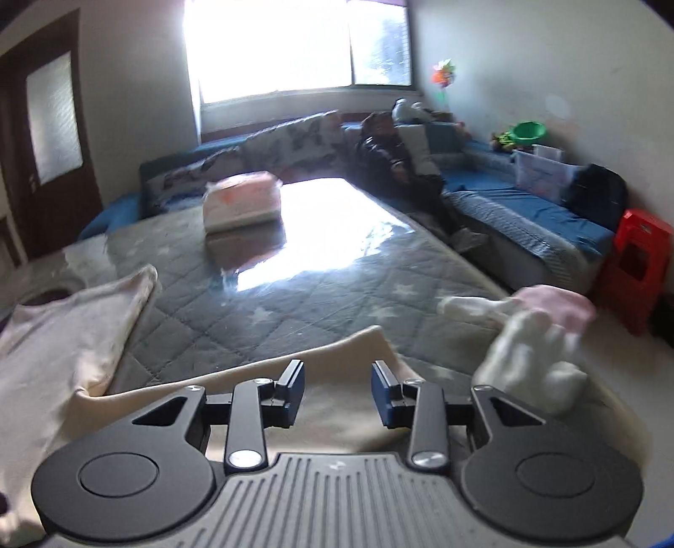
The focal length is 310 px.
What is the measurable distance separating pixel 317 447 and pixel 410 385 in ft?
0.273

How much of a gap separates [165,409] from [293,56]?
3.016 metres

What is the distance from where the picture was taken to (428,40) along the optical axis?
2.136 meters

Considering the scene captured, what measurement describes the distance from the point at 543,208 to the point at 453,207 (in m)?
0.494

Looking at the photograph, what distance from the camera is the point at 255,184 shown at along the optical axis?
433 millimetres

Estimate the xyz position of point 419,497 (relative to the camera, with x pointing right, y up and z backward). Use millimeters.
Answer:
(14, -35, -43)

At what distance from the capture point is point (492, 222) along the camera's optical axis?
51.96 inches

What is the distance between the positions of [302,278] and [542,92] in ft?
7.007

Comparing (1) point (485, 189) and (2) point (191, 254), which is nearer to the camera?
(2) point (191, 254)

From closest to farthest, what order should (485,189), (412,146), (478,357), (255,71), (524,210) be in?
1. (478,357)
2. (524,210)
3. (485,189)
4. (412,146)
5. (255,71)

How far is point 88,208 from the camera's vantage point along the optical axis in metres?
1.682

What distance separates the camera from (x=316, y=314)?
254 millimetres

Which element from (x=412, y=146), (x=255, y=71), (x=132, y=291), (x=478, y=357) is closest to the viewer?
(x=478, y=357)

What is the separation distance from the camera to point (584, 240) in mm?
1004

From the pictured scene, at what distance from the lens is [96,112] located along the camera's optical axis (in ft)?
4.341

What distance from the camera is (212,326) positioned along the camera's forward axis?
0.251m

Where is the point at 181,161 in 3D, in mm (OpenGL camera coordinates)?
(-951, 798, -1624)

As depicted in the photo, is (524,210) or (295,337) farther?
(524,210)

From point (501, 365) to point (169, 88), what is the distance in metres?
2.221

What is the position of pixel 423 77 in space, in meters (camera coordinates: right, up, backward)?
(0.841, 2.092, -2.443)

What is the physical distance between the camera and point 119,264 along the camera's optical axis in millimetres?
392

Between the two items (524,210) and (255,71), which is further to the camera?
(255,71)
